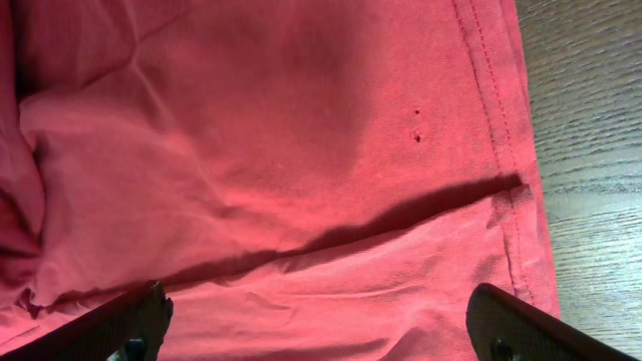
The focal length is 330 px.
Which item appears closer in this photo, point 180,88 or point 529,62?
point 529,62

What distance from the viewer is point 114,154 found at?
0.21 meters

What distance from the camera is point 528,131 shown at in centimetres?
13.5

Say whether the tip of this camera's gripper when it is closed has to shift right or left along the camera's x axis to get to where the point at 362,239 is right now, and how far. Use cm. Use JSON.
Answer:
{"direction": "right", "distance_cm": 2.4}

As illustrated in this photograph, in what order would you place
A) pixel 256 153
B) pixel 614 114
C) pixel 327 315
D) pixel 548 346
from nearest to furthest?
pixel 548 346 < pixel 614 114 < pixel 256 153 < pixel 327 315

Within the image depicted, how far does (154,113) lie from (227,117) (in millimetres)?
49

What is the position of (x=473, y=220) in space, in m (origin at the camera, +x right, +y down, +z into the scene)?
(0.074, 0.019, 0.154)

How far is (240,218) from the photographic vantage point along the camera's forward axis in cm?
19.8

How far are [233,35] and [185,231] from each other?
5.13 inches

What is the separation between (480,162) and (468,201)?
0.02 m

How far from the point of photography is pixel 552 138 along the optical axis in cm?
13.4

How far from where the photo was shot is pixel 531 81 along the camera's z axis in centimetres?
12.8

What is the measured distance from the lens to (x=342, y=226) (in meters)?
0.18

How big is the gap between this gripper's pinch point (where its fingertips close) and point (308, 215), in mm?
88

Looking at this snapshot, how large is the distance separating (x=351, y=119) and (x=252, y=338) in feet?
0.59

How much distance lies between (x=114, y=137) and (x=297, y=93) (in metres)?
0.13

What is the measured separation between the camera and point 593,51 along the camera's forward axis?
0.12 metres

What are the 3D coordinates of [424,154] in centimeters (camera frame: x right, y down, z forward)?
(5.0, -1.1, 15.1)

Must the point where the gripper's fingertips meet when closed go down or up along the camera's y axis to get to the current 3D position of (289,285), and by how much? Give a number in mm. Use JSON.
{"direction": "down", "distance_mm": 31}

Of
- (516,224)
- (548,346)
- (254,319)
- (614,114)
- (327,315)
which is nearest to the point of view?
(548,346)

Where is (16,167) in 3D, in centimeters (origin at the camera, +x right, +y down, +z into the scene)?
(-22.0, -0.9, 23.6)

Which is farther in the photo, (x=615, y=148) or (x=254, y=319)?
(x=254, y=319)

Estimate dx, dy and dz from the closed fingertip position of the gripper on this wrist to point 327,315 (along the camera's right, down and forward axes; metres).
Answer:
(0.006, 0.051, 0.111)

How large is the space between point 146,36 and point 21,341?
15.82 inches

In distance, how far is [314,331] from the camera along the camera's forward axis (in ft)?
0.71

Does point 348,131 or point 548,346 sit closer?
point 548,346

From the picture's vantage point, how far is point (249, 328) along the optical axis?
0.24 metres
